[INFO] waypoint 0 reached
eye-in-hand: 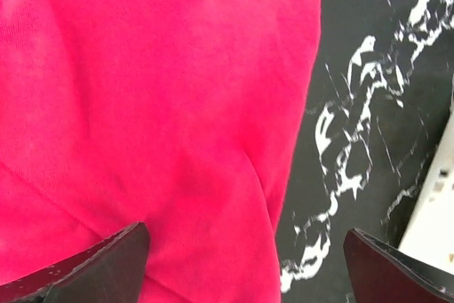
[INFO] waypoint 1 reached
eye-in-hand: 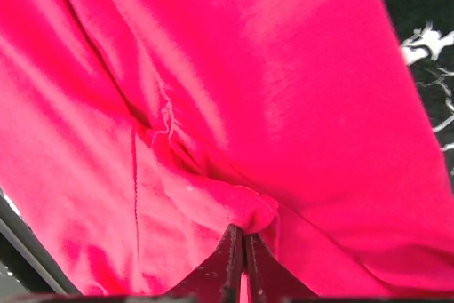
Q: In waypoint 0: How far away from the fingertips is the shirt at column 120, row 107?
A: It's 7.2 centimetres.
